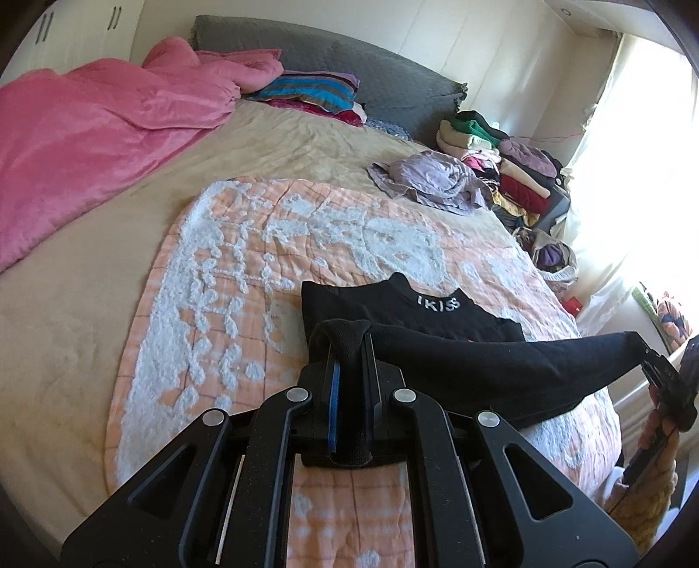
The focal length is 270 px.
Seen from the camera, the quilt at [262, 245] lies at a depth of 15.0 inches.
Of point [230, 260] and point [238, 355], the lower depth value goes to point [238, 355].
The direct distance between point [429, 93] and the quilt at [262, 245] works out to 77.3 inches.
